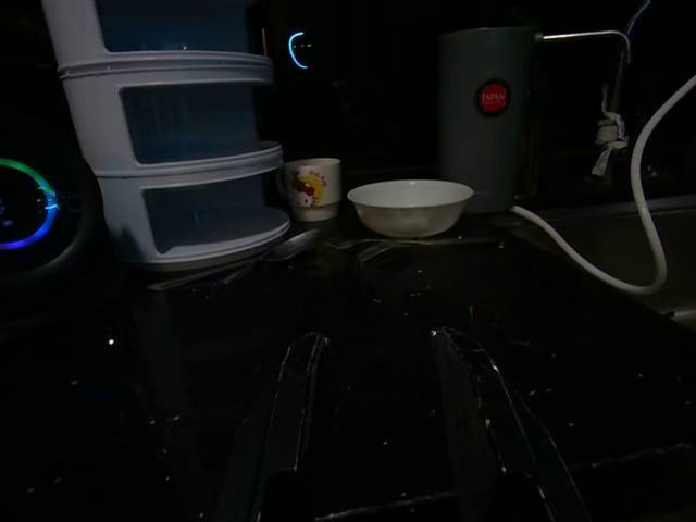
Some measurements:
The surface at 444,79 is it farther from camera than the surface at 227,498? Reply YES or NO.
YES
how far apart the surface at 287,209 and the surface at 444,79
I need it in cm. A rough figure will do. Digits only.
29
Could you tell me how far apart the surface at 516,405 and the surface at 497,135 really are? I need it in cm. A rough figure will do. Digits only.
58
